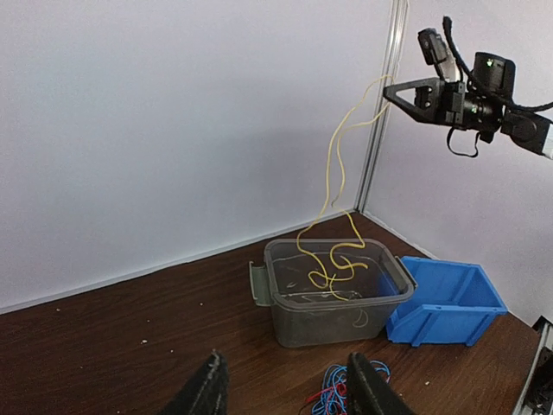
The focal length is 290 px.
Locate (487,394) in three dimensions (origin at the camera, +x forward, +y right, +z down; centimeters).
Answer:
(38.1, 38.1, 33.3)

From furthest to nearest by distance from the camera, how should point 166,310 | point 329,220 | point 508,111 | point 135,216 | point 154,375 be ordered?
1. point 329,220
2. point 135,216
3. point 166,310
4. point 154,375
5. point 508,111

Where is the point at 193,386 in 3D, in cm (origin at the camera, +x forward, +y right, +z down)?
(6.8, -2.5, 4.7)

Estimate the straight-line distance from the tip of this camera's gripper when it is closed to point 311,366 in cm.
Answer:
41.0

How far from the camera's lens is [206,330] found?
487 mm

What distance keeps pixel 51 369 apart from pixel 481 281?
0.854 metres

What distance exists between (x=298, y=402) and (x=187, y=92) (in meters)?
0.574

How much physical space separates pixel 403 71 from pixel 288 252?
657 millimetres

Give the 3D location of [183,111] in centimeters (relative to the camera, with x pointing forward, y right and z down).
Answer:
(51.6, -19.5, -20.4)

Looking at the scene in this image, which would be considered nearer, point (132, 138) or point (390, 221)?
point (132, 138)

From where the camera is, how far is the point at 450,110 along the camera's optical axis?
33.5 centimetres

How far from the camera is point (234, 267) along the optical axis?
2.135ft

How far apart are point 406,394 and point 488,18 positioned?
34.50 inches

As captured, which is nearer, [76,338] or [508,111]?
[508,111]

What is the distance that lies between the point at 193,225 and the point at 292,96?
382 millimetres

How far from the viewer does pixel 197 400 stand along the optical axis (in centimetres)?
6.2

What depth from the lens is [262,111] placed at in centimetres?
62.1

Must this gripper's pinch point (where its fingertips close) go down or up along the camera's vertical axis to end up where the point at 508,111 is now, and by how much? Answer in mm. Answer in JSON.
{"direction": "up", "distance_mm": 205}

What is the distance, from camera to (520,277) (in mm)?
589

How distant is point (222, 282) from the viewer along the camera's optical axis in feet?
1.988

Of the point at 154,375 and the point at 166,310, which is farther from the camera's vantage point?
the point at 166,310

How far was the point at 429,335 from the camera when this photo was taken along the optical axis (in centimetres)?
48.1

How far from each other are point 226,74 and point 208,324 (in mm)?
487

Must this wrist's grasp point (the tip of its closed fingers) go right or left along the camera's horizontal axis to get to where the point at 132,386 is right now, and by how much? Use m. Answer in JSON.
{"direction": "left", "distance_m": 0.239}

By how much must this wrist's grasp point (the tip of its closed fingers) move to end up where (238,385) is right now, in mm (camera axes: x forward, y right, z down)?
(309, -73, 212)

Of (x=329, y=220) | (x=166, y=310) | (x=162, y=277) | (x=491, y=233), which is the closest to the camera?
(x=166, y=310)

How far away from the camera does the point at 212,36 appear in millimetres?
472
